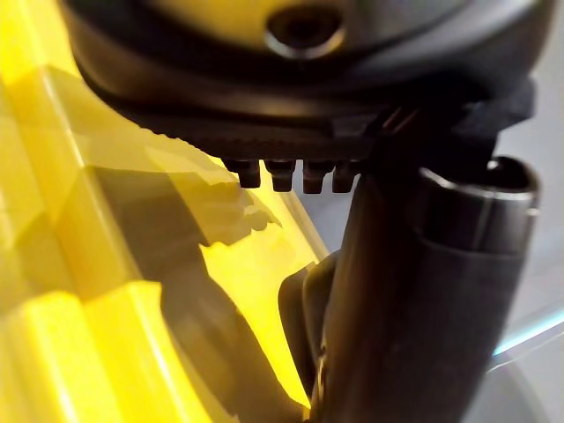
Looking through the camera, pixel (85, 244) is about 6.7 cm away.
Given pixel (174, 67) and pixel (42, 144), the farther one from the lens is pixel (42, 144).
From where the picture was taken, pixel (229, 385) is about 7.8 cm away.
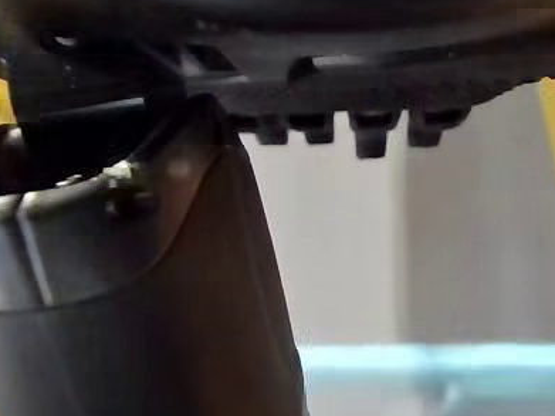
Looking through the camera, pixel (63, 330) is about 6.7 cm away.
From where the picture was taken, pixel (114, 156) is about 6.9 cm away.
